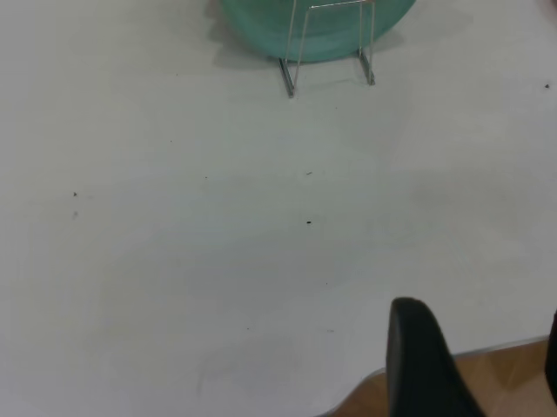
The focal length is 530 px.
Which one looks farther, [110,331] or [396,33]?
[396,33]

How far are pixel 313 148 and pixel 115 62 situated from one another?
234 millimetres

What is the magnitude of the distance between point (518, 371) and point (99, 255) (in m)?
0.361

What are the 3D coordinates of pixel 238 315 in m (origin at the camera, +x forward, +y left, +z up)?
(0.447, 0.039, -0.085)

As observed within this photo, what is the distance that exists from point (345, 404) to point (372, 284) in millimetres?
102

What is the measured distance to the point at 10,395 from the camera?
1.374 ft

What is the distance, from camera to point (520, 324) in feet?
1.455

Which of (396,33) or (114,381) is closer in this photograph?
(114,381)

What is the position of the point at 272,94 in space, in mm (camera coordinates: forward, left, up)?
(550, 12, 125)

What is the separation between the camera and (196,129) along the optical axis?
53.1cm

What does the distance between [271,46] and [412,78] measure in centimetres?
15.0

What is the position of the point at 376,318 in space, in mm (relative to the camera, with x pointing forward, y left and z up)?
(446, -77, -87)

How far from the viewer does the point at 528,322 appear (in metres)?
0.444

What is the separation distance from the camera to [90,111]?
54.0cm

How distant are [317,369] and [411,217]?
0.534 feet

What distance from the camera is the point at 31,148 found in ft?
1.709

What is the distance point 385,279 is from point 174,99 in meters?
0.279

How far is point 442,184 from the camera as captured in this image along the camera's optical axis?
50.3cm

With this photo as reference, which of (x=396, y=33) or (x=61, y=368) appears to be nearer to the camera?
(x=61, y=368)

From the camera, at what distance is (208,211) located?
1.611 ft

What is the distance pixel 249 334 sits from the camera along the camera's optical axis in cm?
44.0
